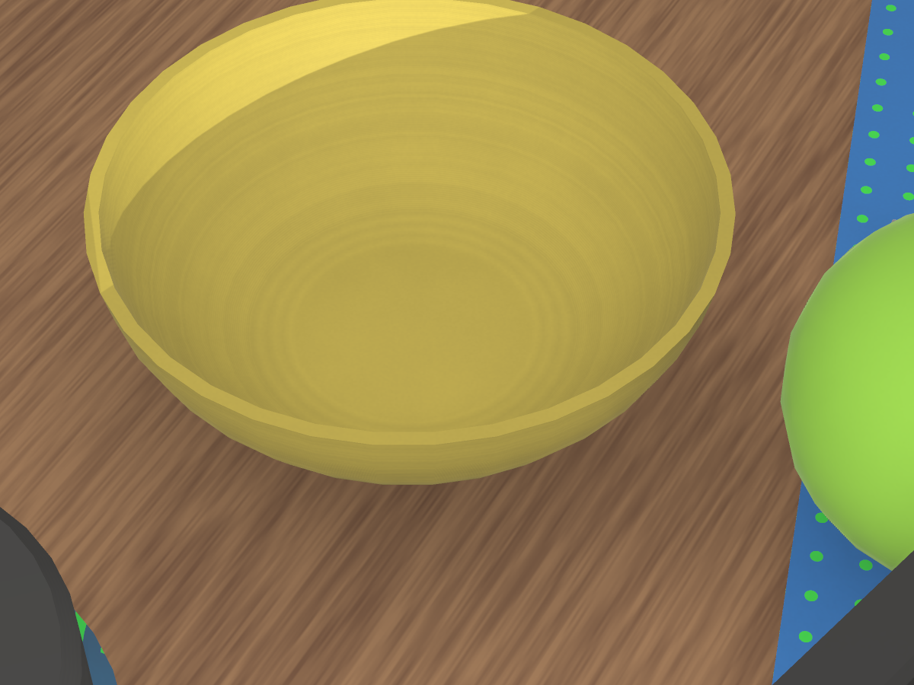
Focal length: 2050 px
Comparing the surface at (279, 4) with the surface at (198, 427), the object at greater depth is the surface at (279, 4).
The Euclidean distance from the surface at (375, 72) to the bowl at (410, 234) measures 38 mm.
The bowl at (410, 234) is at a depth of 464 mm.
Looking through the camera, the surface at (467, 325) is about 446 mm away.
